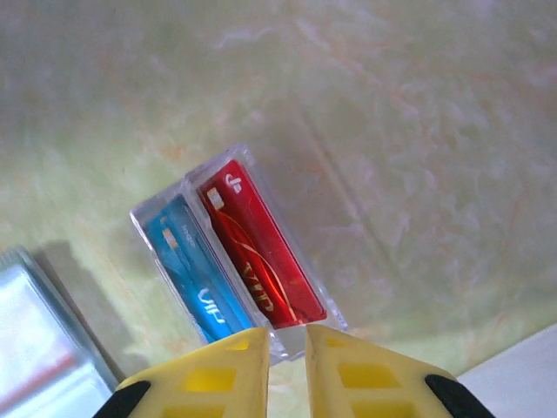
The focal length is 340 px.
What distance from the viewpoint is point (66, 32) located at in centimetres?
21.5

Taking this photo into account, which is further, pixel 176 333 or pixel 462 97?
pixel 462 97

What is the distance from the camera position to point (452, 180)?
232 mm

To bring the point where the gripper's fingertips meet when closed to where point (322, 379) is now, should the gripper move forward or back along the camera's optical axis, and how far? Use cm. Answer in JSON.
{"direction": "back", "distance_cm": 2.9}

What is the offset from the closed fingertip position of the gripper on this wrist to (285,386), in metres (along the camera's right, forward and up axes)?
(0.001, 0.124, -0.077)

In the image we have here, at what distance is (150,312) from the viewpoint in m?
0.211

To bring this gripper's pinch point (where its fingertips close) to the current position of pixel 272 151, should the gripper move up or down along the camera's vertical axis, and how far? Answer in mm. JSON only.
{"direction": "up", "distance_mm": 74}

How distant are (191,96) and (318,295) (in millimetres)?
150

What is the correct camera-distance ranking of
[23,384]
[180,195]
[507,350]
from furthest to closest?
[507,350]
[23,384]
[180,195]

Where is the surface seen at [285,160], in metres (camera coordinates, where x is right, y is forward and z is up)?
(0.003, 0.223, 0.032)

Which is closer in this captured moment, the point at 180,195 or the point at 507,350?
the point at 180,195

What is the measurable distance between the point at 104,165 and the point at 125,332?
0.347 ft

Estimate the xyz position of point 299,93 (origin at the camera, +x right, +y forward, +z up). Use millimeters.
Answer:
(13, 226, 77)

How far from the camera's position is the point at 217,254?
0.552 ft

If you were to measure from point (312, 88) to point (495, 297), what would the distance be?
190 mm

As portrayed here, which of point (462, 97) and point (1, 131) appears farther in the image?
point (462, 97)

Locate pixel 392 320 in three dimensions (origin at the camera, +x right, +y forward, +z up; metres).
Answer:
(0.074, 0.224, -0.073)

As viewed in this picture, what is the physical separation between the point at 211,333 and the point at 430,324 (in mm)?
144

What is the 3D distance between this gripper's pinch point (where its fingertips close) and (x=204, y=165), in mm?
97

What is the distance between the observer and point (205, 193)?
0.166 metres

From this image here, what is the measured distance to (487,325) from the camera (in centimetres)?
23.0

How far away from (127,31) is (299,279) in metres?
0.193

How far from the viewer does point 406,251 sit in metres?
0.227

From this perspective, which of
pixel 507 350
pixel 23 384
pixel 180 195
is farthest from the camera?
pixel 507 350

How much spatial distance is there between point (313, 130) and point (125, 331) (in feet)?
0.576

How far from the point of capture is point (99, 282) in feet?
0.688

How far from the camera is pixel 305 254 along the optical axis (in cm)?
22.1
